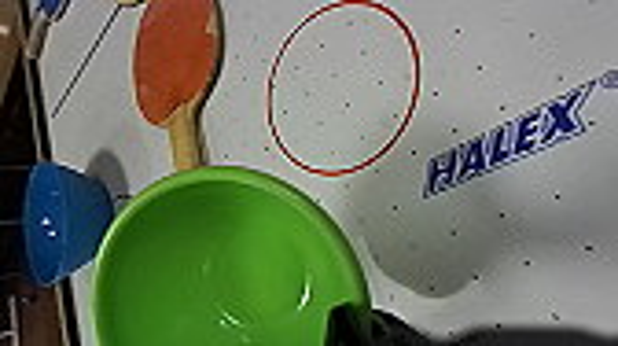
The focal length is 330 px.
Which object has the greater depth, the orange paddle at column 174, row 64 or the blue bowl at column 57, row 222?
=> the blue bowl
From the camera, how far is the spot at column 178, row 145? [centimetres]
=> 32.3 centimetres
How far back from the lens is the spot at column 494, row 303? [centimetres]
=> 17.3 centimetres
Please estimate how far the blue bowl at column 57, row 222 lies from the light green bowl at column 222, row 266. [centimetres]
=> 46.1 centimetres
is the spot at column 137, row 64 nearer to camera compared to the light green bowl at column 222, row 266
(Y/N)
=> N
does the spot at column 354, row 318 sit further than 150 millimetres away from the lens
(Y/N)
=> N
